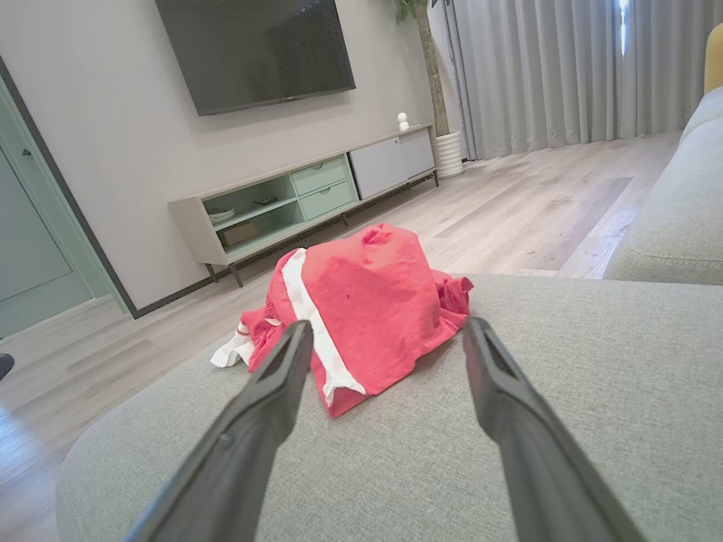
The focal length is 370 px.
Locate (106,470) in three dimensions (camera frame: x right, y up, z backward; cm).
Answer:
(-24.0, -18.8, -34.1)

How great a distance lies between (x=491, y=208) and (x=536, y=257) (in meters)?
0.797

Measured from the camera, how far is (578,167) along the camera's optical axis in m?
2.414

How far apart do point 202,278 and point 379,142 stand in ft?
4.681

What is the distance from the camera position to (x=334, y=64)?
262.3 centimetres

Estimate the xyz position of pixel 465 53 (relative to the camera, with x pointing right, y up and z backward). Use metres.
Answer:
(0.963, 2.018, -3.529)

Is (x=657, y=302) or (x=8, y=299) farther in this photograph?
(x=8, y=299)

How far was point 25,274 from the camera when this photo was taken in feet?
7.572

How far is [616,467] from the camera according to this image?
0.179 m

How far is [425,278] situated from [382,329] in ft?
0.201

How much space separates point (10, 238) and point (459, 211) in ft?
8.703

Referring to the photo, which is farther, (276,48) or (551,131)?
(551,131)

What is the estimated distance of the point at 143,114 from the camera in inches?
76.95

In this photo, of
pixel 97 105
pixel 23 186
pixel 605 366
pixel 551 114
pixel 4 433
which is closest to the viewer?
pixel 605 366

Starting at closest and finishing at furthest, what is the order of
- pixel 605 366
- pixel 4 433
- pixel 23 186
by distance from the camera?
pixel 605 366 → pixel 4 433 → pixel 23 186

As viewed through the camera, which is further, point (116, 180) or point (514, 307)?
point (116, 180)

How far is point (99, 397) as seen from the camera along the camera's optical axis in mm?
1320

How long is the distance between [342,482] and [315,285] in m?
0.186

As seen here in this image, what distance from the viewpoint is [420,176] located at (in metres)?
2.908

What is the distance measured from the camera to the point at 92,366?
1579 millimetres

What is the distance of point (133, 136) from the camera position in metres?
1.932

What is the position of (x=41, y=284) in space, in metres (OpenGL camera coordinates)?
(-1.992, -0.084, -2.367)

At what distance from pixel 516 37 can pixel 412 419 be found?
384.0 centimetres
